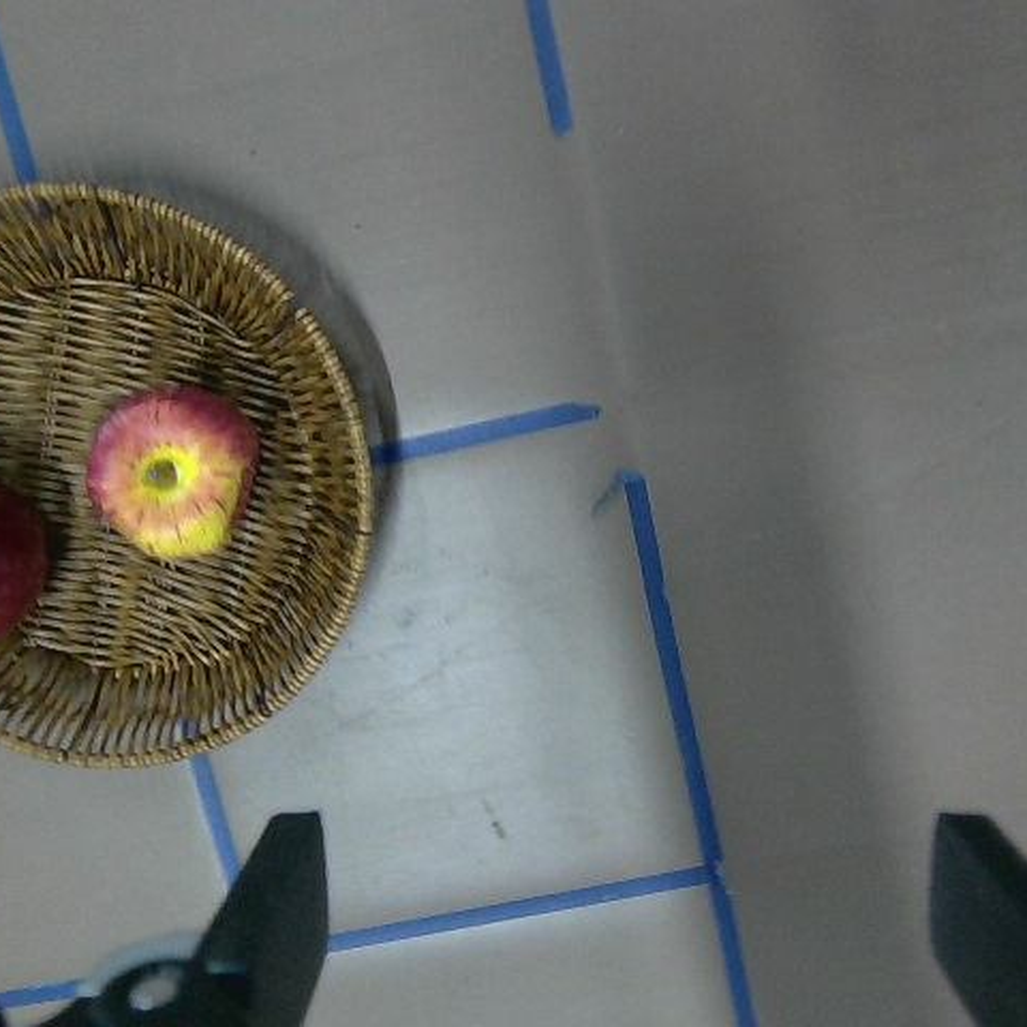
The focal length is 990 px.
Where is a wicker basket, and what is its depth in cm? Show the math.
Pixel: (22, 309)
Edges: (103, 189), (103, 764)
Size in the image = 764 - 189 = 575 px
True size ≈ 25.6 cm
Distance = focal length · true size / size in the image = 990 · 25.6 / 575 = 44.1 cm
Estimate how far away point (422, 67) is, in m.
0.433
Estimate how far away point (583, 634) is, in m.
0.476
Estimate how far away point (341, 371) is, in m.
0.422
